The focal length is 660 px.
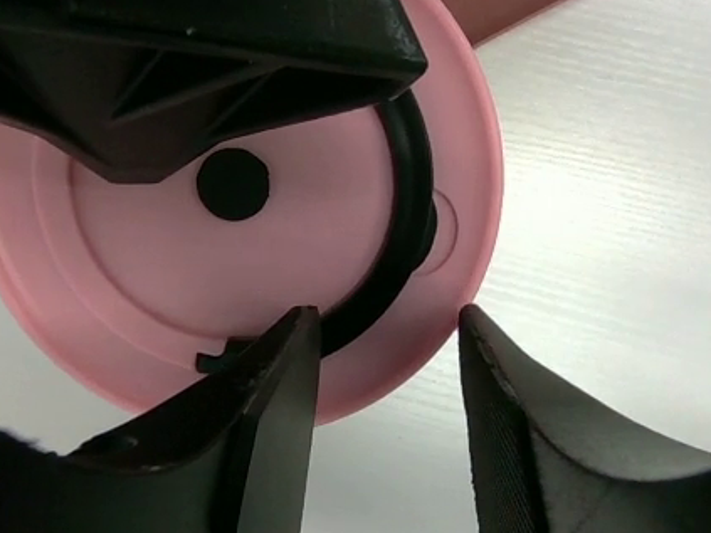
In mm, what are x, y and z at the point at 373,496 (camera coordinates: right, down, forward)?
(9, 113, 327)

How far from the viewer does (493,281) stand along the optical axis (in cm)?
30.0

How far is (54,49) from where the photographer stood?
87mm

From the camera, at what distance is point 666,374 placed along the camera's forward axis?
305 millimetres

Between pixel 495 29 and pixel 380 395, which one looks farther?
pixel 495 29

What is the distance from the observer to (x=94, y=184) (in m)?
0.152

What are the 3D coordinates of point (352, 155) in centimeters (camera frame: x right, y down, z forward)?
(-0.1, -2.5, 14.9)

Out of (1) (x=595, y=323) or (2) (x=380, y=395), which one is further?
(1) (x=595, y=323)

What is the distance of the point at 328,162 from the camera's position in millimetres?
149

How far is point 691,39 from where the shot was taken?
0.893 ft

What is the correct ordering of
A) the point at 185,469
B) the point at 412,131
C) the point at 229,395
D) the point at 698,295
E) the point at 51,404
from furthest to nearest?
1. the point at 51,404
2. the point at 698,295
3. the point at 412,131
4. the point at 229,395
5. the point at 185,469

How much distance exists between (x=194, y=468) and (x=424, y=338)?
99mm

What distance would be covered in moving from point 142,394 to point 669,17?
0.840 feet

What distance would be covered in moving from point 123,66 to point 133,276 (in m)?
0.071

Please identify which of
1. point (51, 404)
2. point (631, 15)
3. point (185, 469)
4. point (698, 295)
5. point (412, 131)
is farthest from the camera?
point (51, 404)

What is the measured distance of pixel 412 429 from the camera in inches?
12.53

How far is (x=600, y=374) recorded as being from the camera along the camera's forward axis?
1.007 ft

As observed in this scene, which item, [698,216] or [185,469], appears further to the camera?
[698,216]

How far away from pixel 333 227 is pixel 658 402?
0.747 feet

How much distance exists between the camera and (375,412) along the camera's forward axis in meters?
0.317

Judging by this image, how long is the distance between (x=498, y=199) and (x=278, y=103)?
0.059 metres

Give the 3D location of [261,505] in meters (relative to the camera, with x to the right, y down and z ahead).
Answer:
(-0.013, 0.032, 0.090)

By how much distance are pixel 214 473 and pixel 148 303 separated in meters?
0.096
